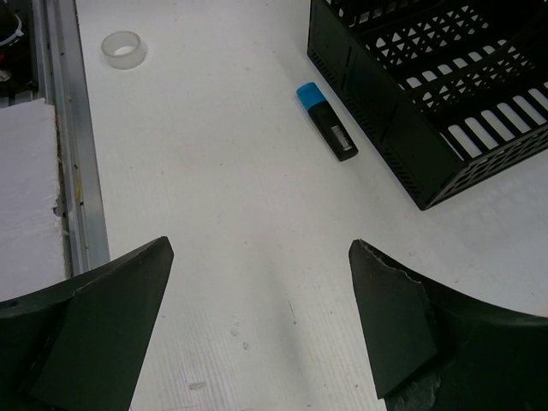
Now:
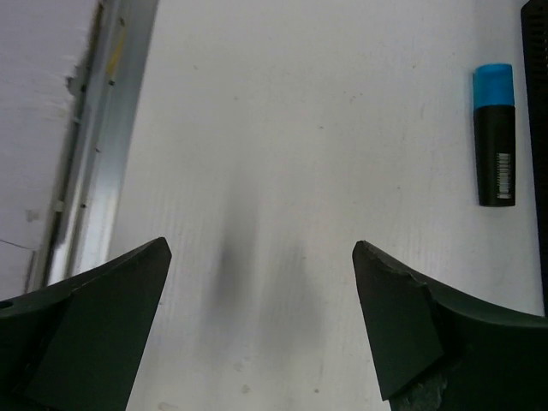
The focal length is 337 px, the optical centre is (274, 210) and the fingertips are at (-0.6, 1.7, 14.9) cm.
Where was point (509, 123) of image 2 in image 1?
[328, 110]
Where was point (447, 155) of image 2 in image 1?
[306, 144]
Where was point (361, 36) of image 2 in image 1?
[223, 107]
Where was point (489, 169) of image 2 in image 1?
[331, 138]
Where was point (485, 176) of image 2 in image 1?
[332, 143]
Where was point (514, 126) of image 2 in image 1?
[332, 110]
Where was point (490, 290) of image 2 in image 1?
[373, 206]
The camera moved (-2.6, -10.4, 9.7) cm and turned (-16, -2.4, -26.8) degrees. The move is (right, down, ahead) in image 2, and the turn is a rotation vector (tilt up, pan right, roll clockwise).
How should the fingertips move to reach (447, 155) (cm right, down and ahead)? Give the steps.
Match in image 1: (306, 144)
Lens distortion: small
Corrected for the turn = (306, 144) rotated by (16, 2.4, 26.8) degrees = (376, 69)
Shift in y = 69 - 155 = -86 px
Pixels from centre = 69 - 210 = -141 px
Depth = (focal length · move down - pixels from centre · move ahead) / shift = (337 · (-10.4) - (-141) · 9.7) / (-86) = (-3504.8 - (-1367.7)) / (-86) = -2137.1 / (-86) = 24.8 cm
Right of the camera ≈ 12.9 cm
Down from the camera ≈ -4.1 cm
From the fingertips = (right, down, depth) - fingertips = (12.9, -4.1, 24.8) - (-0.6, 1.7, 14.9) = (13.5, -5.8, 9.9) cm
Would the fingertips close on that exact spot? no
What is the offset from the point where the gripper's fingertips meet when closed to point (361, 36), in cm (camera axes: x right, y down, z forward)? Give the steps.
Match in image 1: (223, 107)
Lens distortion: small
Corrected for the turn = (223, 107) rotated by (16, 2.4, 26.8) degrees = (314, -16)
Shift in y = -16 - 36 = -52 px
Pixels from centre = -16 - 210 = -226 px
Depth = (focal length · move down - pixels from centre · move ahead) / shift = (337 · (-10.4) - (-226) · 9.7) / (-52) = (-3504.8 - (-2192.2)) / (-52) = -1312.6 / (-52) = 25.2 cm
Right of the camera ≈ 6.6 cm
Down from the camera ≈ -13.2 cm
From the fingertips = (right, down, depth) - fingertips = (6.6, -13.2, 25.2) - (-0.6, 1.7, 14.9) = (7.2, -14.9, 10.3) cm
Would the fingertips close on that exact spot? no
